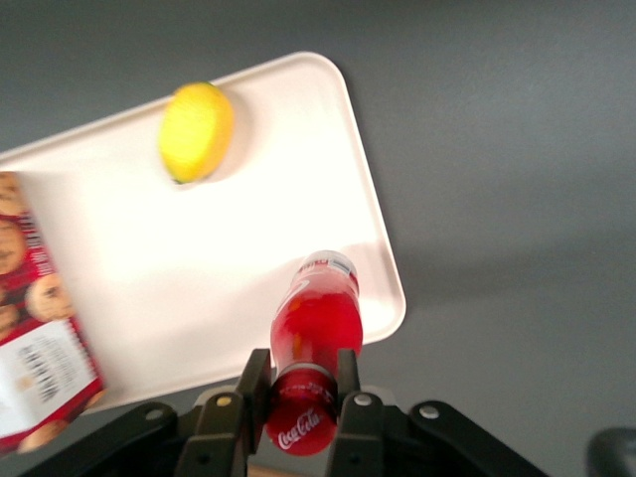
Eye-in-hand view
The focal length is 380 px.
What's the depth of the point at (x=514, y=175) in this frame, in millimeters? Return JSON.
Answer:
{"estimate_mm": 327}
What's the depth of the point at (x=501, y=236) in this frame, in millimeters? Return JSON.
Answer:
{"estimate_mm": 337}
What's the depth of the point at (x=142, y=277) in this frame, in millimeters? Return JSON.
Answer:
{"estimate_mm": 359}
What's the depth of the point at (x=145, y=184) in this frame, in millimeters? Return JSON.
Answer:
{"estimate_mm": 344}
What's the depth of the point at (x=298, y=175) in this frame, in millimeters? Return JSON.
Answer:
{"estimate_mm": 336}
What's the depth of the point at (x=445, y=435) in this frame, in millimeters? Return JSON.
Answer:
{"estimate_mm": 91}
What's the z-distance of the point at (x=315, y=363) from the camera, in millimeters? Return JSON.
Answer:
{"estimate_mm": 148}
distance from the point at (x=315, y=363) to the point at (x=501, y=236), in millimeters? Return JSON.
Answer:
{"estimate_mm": 253}
